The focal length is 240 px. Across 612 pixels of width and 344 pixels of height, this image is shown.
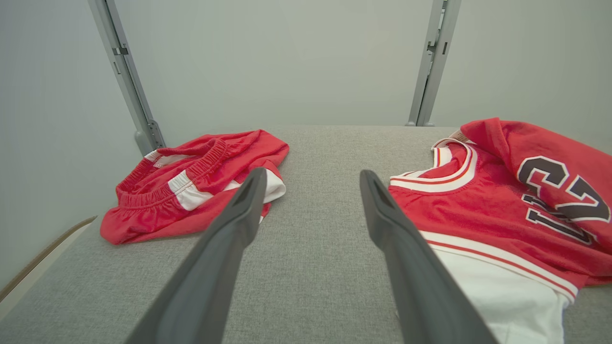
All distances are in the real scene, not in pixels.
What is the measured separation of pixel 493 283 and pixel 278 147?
28.7cm

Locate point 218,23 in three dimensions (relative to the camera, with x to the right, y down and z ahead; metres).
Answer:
(-0.269, -0.436, 0.702)

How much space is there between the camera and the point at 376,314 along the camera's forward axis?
184mm

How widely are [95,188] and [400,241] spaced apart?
796 millimetres

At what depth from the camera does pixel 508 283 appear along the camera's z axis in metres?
0.179

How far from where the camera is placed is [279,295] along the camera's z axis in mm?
197

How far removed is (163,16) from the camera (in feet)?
2.283

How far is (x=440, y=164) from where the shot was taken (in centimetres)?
33.2

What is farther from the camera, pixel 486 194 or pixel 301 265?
pixel 486 194

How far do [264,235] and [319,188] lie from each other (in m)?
0.094

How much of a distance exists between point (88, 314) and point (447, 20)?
0.951 meters

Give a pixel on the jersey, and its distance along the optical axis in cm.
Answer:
(477, 209), 25.5 cm

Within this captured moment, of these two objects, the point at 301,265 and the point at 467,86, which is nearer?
the point at 301,265

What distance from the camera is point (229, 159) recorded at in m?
0.302

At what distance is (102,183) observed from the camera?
0.626m

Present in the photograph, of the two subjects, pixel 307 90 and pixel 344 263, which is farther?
pixel 307 90

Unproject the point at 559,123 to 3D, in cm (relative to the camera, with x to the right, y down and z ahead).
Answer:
(92.8, -15.4, 80.9)

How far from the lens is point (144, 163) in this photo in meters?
0.340
